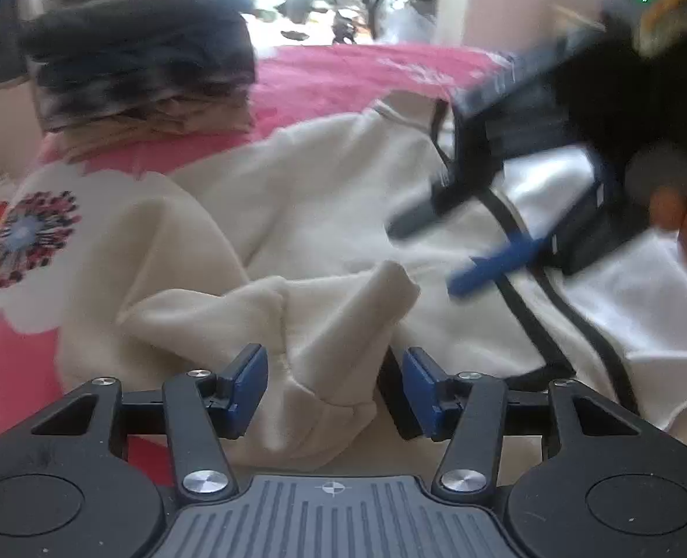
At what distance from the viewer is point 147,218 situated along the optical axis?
0.794 ft

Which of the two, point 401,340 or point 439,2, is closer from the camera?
point 401,340

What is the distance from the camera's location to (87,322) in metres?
0.212

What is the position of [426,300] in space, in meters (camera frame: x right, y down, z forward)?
(0.051, 0.014, 0.268)

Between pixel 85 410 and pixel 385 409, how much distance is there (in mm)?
167

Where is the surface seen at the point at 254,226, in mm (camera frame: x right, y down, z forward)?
(-63, -37, 307)

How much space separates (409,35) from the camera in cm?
174.2

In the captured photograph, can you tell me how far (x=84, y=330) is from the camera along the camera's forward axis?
20.9 centimetres

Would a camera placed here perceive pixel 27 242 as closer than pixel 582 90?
No

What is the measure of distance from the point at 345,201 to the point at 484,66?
1.666 ft

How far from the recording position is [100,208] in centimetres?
33.6

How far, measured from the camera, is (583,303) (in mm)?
288

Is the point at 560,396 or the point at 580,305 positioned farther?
the point at 580,305

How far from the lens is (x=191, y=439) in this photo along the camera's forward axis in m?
0.074

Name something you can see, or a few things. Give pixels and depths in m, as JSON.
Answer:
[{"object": "pink bed", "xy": [334, 74], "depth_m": 0.582}]

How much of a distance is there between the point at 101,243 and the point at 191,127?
0.235 m

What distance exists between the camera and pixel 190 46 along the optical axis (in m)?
0.359

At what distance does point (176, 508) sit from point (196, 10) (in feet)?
1.357
